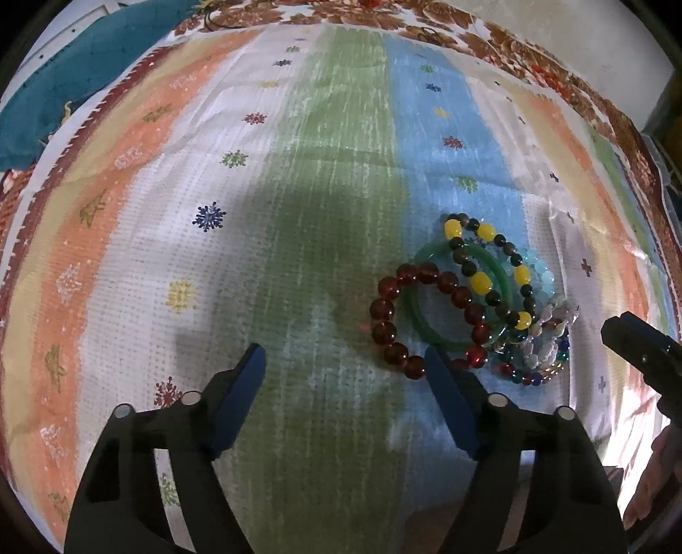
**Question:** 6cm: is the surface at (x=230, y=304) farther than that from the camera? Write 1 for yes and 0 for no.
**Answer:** 1

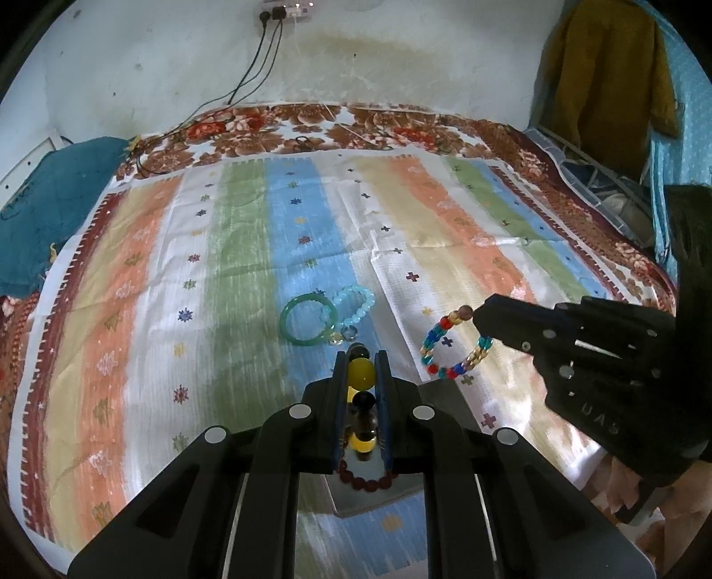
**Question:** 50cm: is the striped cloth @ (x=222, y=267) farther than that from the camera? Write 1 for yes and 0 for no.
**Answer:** 0

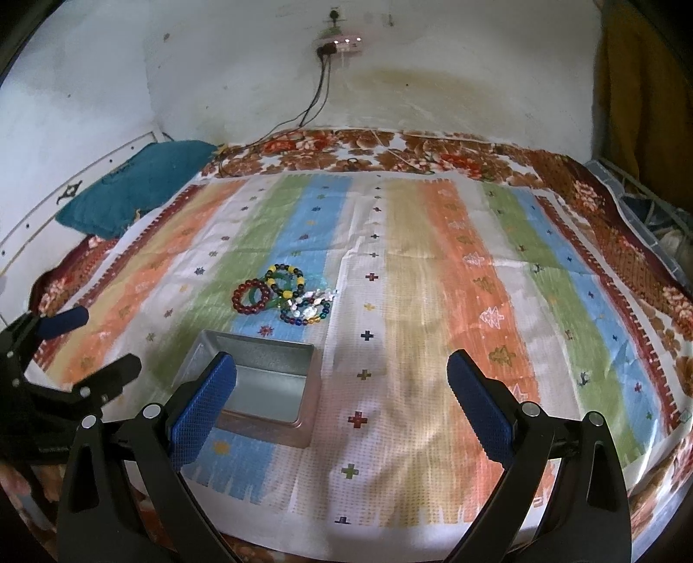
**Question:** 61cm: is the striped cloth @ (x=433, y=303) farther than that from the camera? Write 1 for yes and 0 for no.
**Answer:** 0

